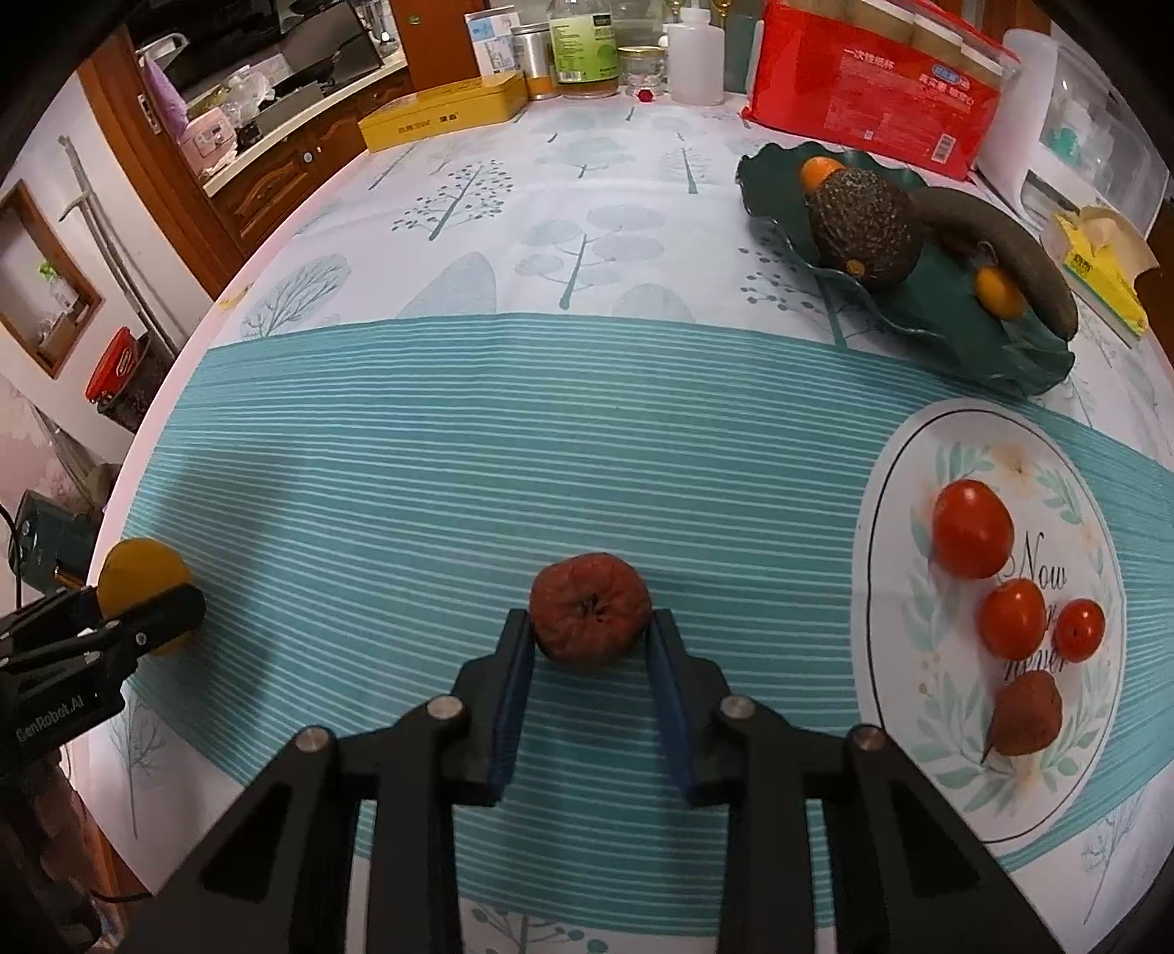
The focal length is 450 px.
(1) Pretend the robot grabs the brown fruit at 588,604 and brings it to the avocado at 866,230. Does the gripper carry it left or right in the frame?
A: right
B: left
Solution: A
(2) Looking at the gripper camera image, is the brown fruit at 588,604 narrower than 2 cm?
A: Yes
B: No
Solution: B
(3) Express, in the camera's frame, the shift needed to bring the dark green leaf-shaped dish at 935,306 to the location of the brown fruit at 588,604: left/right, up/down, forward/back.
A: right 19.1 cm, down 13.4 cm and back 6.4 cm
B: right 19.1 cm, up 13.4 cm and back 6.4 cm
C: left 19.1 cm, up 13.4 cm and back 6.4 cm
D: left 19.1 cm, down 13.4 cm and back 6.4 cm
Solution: D
